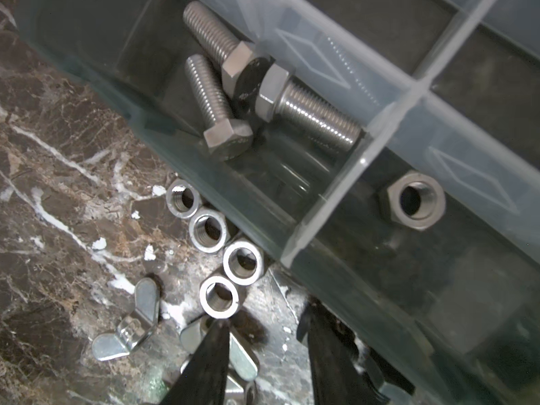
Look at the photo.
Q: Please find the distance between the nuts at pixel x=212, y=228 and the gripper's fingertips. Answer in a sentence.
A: The gap between the jaw tips and the nuts at pixel x=212, y=228 is about 67 mm.
